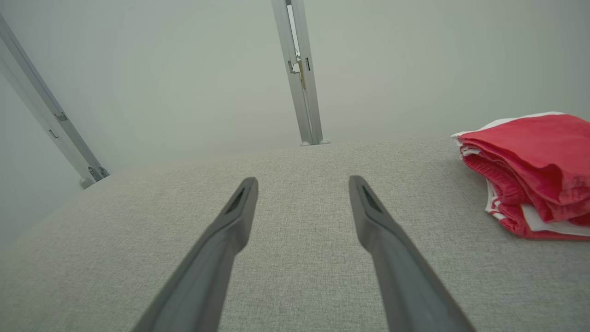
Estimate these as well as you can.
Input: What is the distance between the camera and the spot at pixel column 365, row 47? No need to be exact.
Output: roughly 612 millimeters
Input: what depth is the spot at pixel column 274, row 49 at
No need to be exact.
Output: roughly 657 millimeters
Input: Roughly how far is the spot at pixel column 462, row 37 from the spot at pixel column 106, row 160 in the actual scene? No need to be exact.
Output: roughly 1416 millimeters
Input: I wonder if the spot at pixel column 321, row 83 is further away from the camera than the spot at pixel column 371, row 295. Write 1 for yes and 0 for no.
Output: 1
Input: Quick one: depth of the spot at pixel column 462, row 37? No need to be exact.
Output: roughly 558 millimeters
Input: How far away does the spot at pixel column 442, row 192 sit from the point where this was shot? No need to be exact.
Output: roughly 276 millimeters
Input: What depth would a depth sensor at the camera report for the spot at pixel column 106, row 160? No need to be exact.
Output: roughly 1034 millimeters
